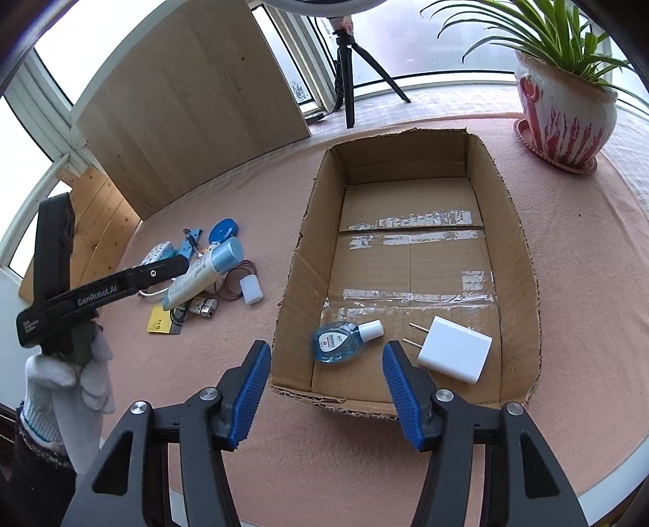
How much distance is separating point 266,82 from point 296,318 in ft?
1.38

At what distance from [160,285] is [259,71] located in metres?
0.42

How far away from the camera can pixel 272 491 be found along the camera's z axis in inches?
6.36

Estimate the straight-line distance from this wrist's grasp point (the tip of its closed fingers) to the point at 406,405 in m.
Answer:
0.06

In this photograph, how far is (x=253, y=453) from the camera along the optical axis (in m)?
0.19

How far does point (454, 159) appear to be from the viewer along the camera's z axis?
22.8 cm

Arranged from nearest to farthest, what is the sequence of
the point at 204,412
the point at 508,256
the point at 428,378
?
the point at 204,412, the point at 428,378, the point at 508,256

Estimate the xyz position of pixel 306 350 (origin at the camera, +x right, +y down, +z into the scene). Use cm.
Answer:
(-1.5, 5.5, 19.3)

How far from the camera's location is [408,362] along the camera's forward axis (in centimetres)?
9.7

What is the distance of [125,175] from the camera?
46.2 centimetres

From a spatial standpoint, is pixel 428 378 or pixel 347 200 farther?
pixel 347 200

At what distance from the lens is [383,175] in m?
0.27

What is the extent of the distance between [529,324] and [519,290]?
0.094 feet

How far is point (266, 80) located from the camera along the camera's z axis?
32.9 cm

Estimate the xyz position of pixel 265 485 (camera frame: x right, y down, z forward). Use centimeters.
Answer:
(-5.4, 18.5, 16.6)

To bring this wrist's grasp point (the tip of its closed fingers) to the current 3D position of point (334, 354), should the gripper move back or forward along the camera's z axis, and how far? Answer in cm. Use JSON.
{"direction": "forward", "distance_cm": 5.6}

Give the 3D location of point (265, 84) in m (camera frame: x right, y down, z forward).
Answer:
(-0.108, -0.352, 0.337)

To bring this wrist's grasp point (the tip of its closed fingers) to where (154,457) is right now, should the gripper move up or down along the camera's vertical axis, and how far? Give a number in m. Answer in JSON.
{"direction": "down", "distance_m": 0.017}

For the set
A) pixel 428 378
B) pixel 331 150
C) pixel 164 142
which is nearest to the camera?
pixel 428 378

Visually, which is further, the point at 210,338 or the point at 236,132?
the point at 236,132

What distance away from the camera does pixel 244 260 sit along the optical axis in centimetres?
30.6

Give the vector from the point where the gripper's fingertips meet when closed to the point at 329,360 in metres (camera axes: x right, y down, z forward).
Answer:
(0.002, 0.025, 0.056)

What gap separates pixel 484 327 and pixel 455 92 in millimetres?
500

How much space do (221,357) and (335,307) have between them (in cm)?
14.0

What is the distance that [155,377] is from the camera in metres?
0.28

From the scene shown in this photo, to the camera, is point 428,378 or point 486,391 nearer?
point 428,378

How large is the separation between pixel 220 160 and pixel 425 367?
1.736 feet
